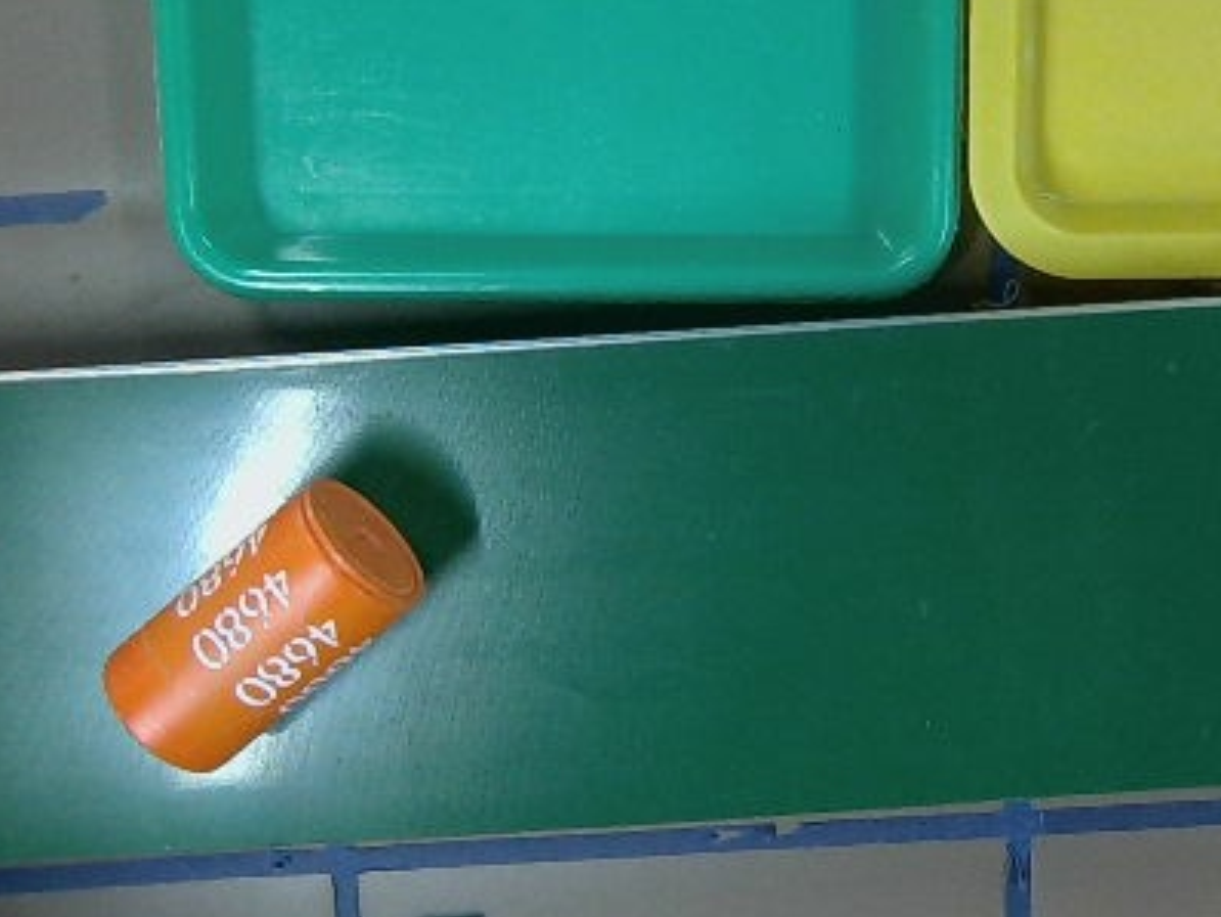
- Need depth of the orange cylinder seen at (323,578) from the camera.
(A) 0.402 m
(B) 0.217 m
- (A)
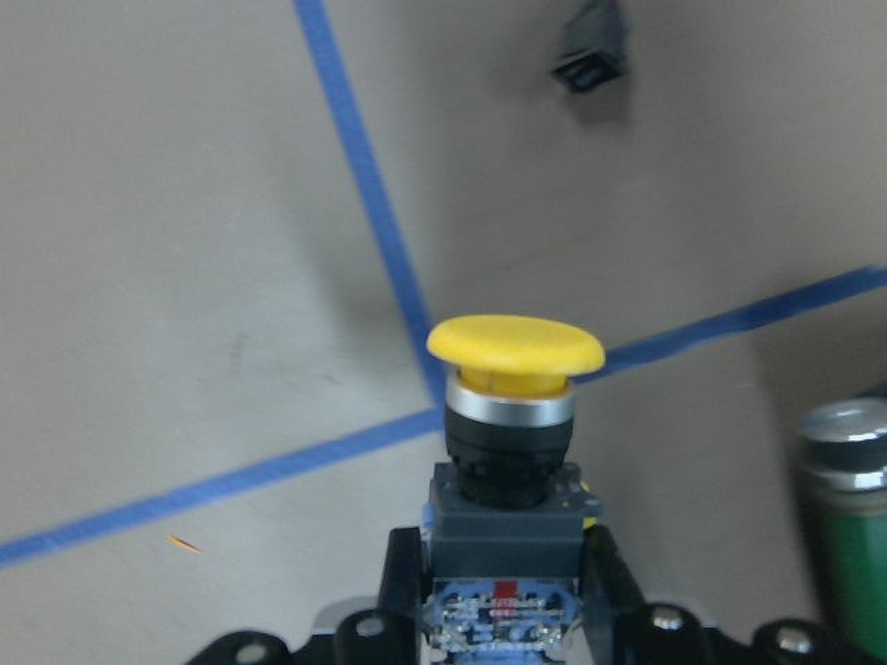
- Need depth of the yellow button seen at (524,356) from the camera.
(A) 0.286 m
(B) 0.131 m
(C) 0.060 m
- (B)
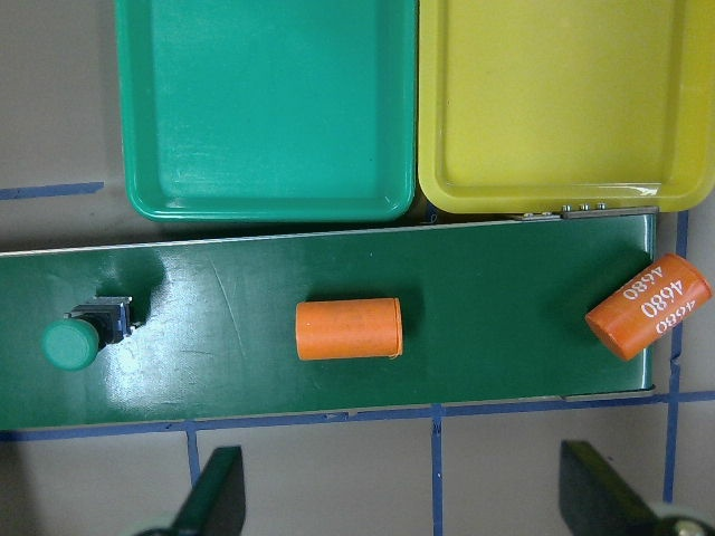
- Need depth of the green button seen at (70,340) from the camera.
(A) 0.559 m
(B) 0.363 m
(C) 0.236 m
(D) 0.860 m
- (B)
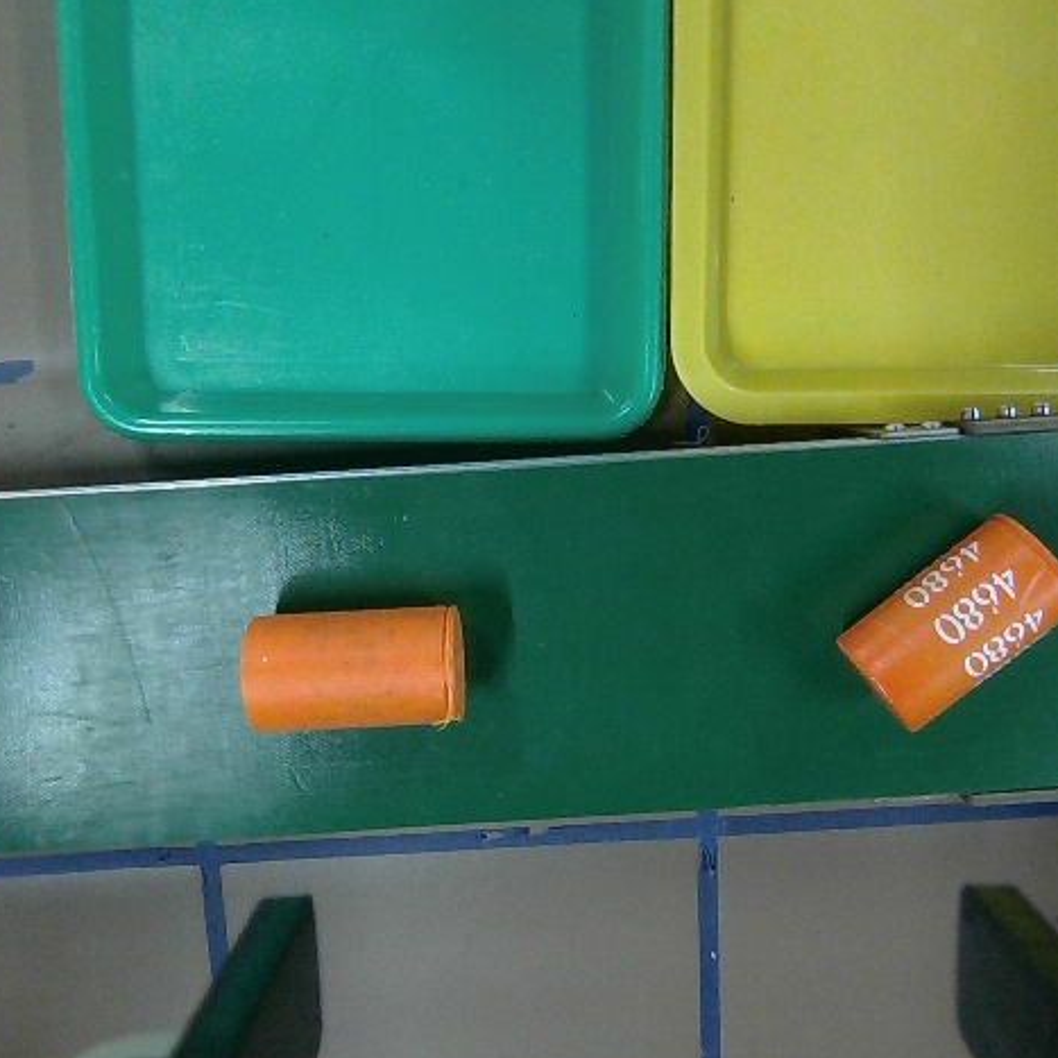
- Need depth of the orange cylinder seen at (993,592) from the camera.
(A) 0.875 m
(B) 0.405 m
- (B)
